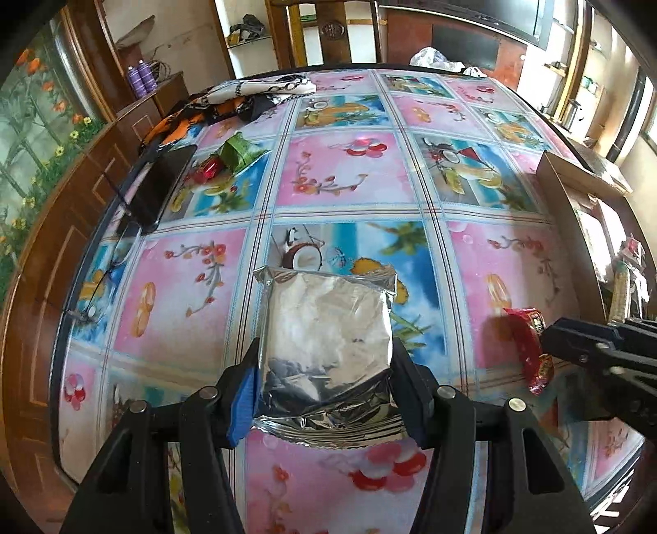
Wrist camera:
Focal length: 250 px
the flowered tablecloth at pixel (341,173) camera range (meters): 0.237
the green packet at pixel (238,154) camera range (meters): 0.235
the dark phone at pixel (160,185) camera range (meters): 0.259
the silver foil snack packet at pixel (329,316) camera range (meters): 0.103
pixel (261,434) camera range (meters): 0.134
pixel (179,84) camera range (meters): 1.009
